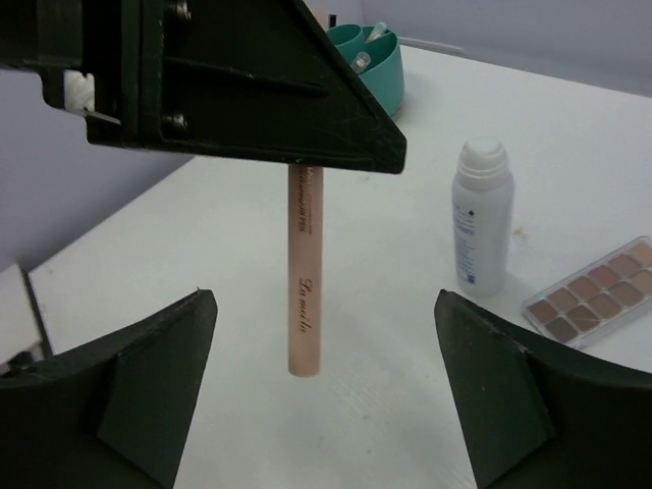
Question: If I put my fingers on the left side of the white bottle @ (x=483, y=183), from the camera's view, are they between the white bottle @ (x=483, y=183) and the palette? Answer in JSON.
Answer: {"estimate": "no"}

Question: Moving the palette which way, left or right, would make it more off-centre in the picture? Answer in JSON.
Answer: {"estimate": "right"}

Question: From the camera's view, is it false that the white bottle @ (x=483, y=183) is to the right of the gripper? Answer in JSON.
Answer: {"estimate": "no"}

